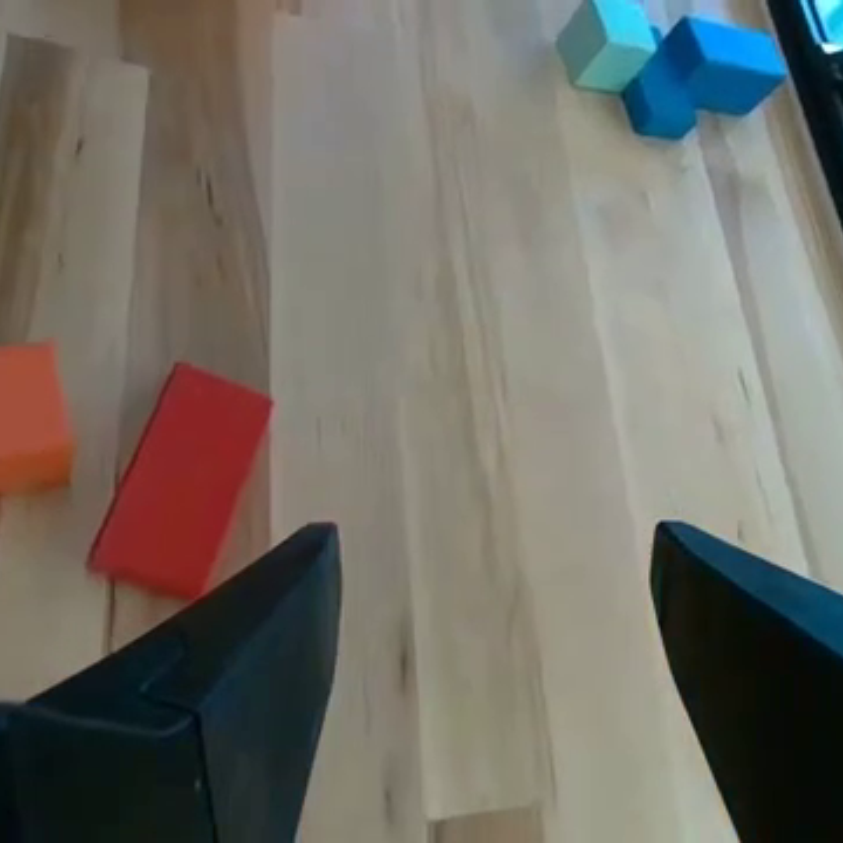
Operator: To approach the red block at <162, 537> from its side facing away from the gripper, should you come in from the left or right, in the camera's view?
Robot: Left.
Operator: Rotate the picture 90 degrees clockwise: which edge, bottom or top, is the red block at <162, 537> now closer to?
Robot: Top.
